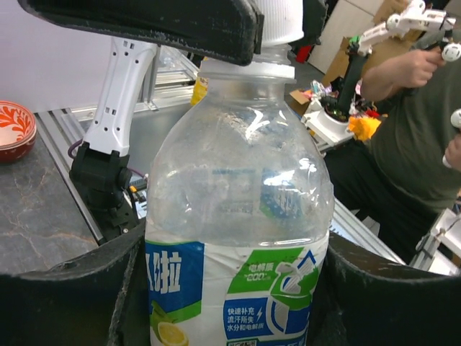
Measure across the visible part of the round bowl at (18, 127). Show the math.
Actual size ≈ 10.8 cm
Edges: (18, 104), (18, 158)
Size in the image = 158 − 104 = 54 px
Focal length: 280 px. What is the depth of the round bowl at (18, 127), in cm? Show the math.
Depth = focal length × actual size / size in the image = 280 × 10.8 / 54 = 56.0 cm
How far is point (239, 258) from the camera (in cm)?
7.6
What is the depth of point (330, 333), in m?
0.090
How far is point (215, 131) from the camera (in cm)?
8.0
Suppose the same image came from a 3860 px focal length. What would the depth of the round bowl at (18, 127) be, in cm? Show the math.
Depth = focal length × actual size / size in the image = 3860 × 10.8 / 54 = 772.0 cm
